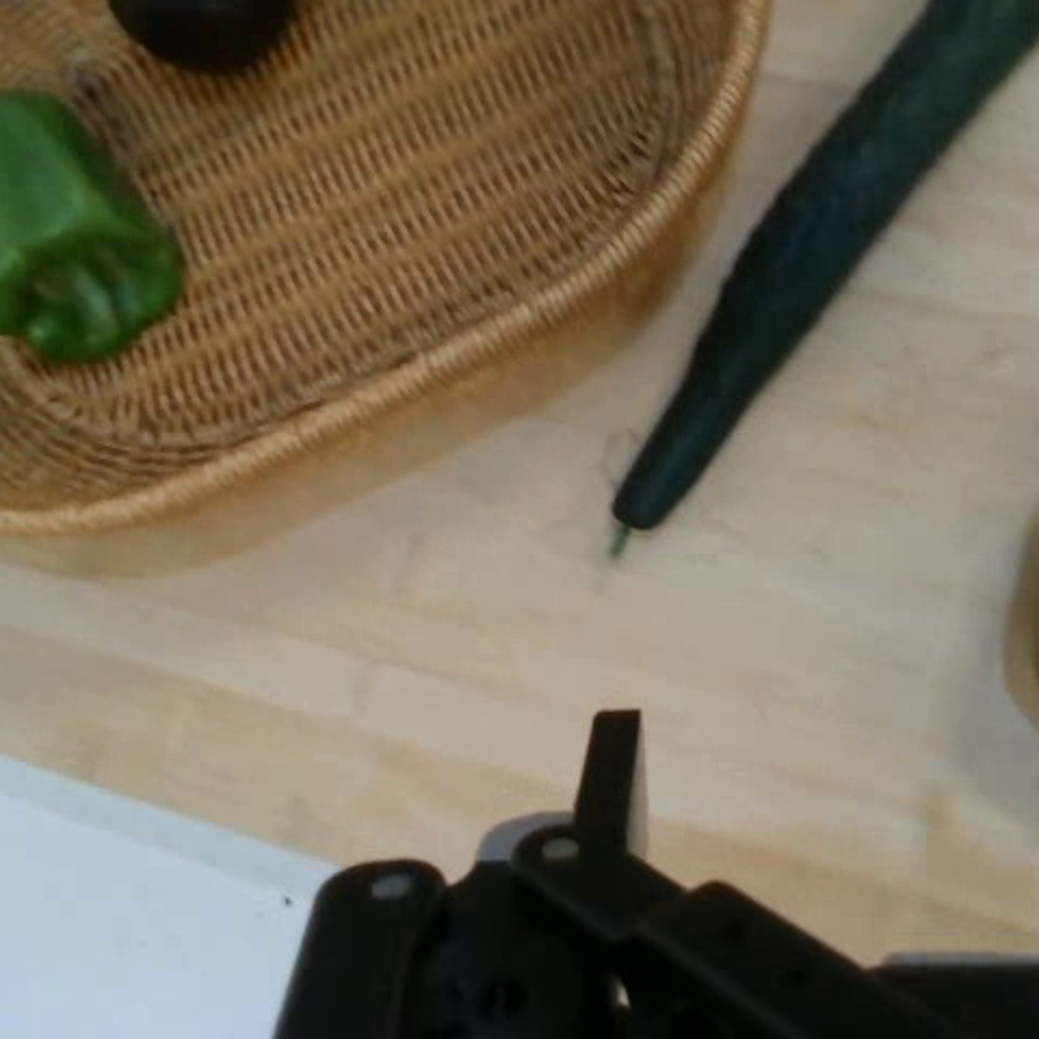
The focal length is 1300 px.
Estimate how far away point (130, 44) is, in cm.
51.2
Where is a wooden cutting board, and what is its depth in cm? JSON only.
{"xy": [903, 628], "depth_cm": 42.5}
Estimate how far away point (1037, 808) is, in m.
0.41
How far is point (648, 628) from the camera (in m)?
0.44
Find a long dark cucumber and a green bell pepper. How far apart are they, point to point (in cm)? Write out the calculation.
Long dark cucumber: pixel (827, 239), depth ≈ 42.5 cm
Green bell pepper: pixel (70, 226), depth ≈ 42.8 cm
Difference across the image ≈ 24.5 cm
Depth difference = 42.8 − 42.5 = 0.3 cm
Straight-line distance = √(difference across the image² + depth difference²) = √(24.5² + 0.3²) = 24.5 cm
